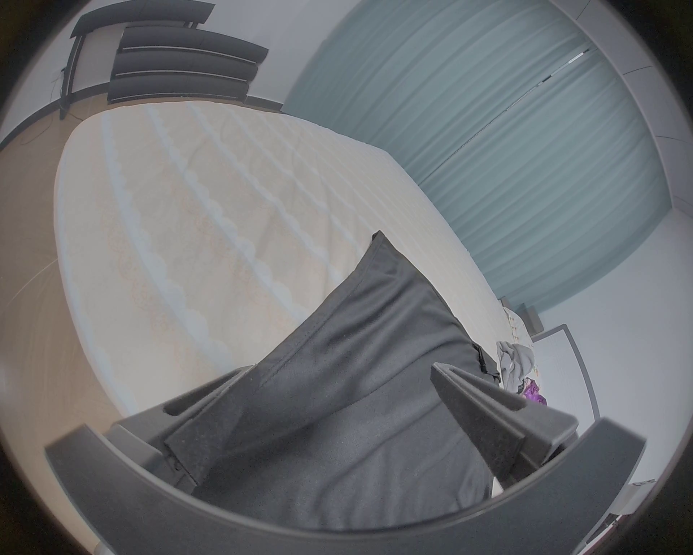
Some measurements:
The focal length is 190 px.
Work out whether the surface at 464,124 or the surface at 445,333 is the more distant one. the surface at 464,124
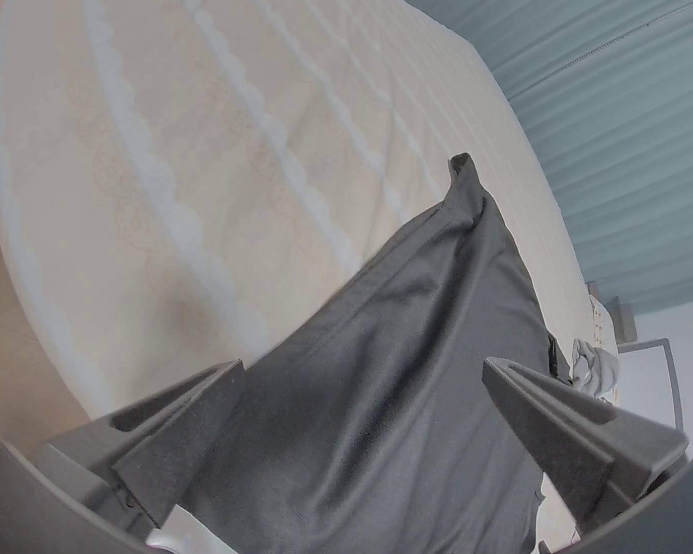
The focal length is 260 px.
Work out whether the surface at 162,105 or the surface at 526,179 is the more distant one. the surface at 526,179
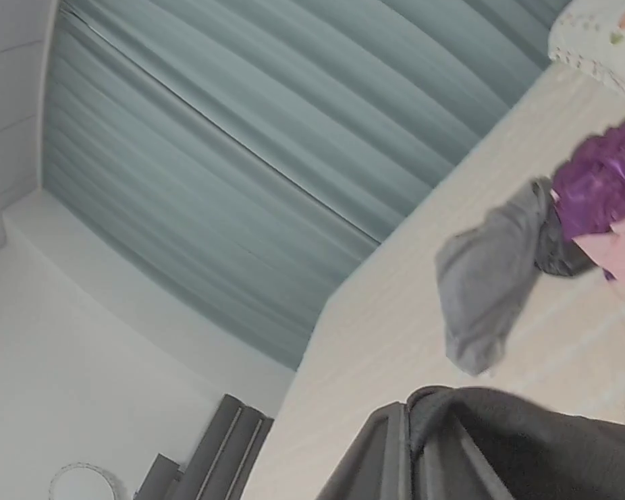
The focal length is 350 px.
Work out whether the surface at 523,198 or the surface at 584,218 is the more distant one. the surface at 523,198
